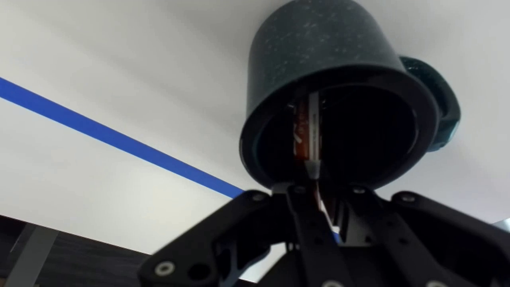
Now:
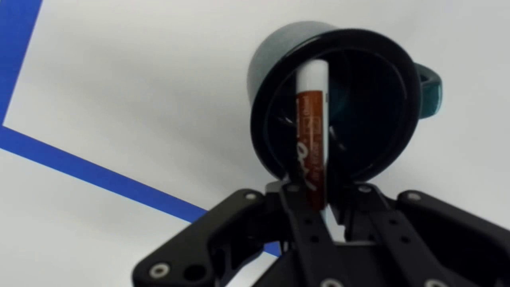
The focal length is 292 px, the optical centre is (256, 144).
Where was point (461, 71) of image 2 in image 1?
[476, 69]
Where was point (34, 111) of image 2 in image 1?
out of view
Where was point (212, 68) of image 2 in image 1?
[184, 21]
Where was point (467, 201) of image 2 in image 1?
[434, 185]
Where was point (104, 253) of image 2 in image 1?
[73, 179]
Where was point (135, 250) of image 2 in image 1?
[103, 180]
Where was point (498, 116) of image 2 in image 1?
[497, 119]
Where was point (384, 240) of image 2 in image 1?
on the gripper
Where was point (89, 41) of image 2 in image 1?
out of view
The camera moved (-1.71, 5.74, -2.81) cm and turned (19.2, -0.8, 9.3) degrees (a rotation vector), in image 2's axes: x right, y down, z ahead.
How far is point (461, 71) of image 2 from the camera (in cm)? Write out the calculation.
Match in image 1: (476, 69)
Lens distortion: small
Without the rotation = (476, 69) rotated by (-19.2, 0.8, -9.3) degrees = (465, 134)
Parallax in y = 134 − 71 = 63 px
Pixels from centre = 134 − 144 = -10 px
Depth = (focal length × move down − pixels from centre × move ahead) / parallax = (292 × 5.74 − (-10) × (-2.81)) / 63 = (1676.08 − 28.1) / 63 = 1647.98 / 63 = 26.2 cm
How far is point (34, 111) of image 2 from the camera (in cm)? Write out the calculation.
Match in image 1: out of view, so can't triangulate
Estimated depth ≈ 24.2 cm
